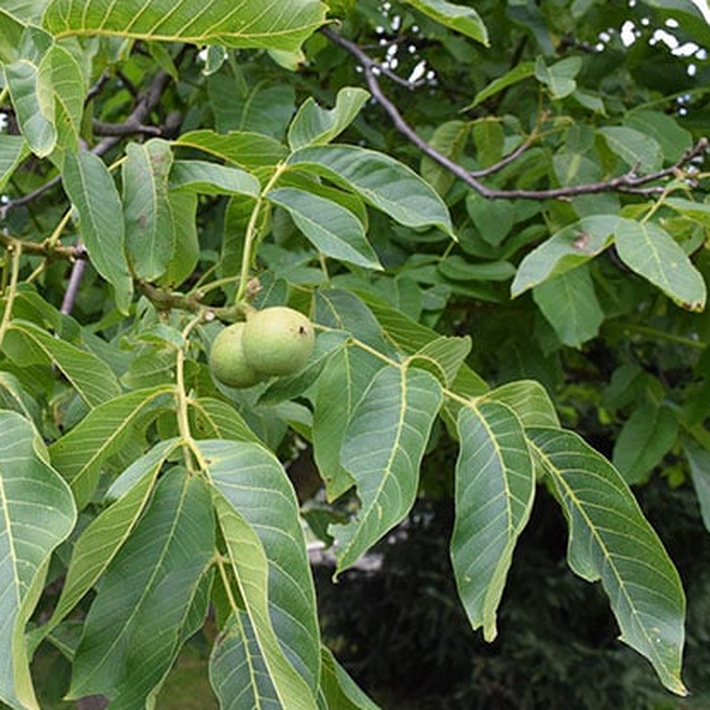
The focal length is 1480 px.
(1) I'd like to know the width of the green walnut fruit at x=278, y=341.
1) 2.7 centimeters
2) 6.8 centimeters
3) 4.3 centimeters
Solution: 3
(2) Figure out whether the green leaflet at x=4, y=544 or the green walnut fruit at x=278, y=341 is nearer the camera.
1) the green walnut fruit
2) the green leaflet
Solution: 2
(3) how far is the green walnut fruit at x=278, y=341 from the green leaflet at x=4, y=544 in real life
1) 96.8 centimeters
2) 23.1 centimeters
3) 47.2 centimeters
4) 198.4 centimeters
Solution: 2
